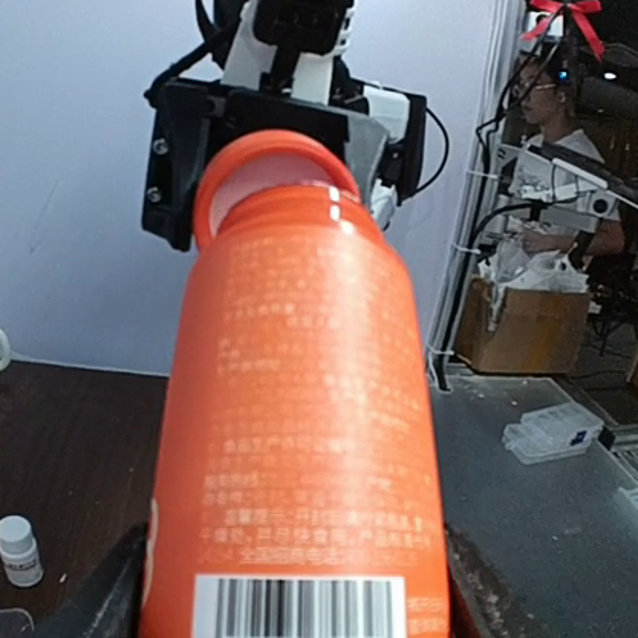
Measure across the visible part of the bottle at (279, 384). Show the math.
Real span ≈ 4.4 cm
Opposite edges: (169, 384), (426, 384)
Span in pixels = 426 - 169 = 257 px
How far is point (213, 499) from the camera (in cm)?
6.7
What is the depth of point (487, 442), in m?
0.637
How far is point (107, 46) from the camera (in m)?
0.619
